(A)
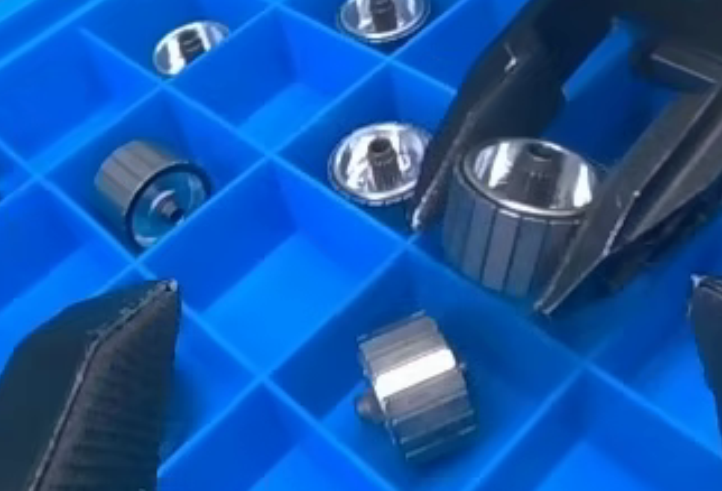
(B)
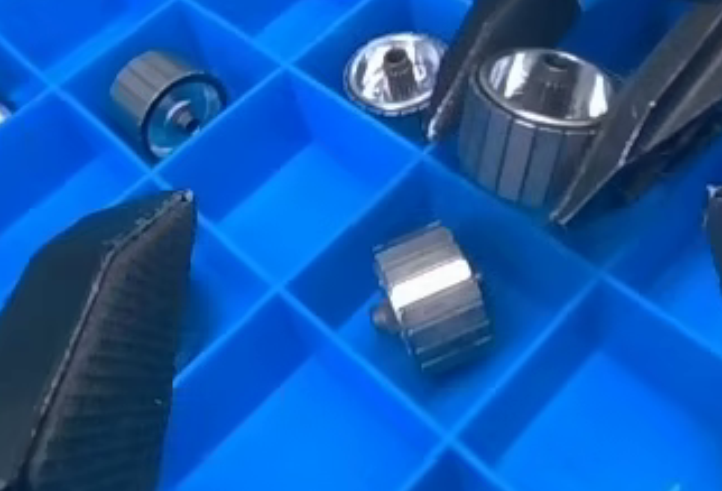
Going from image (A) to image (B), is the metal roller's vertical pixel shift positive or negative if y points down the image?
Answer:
Negative.
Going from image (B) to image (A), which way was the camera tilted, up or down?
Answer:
Up.
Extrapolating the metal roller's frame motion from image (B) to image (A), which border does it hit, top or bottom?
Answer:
Bottom.
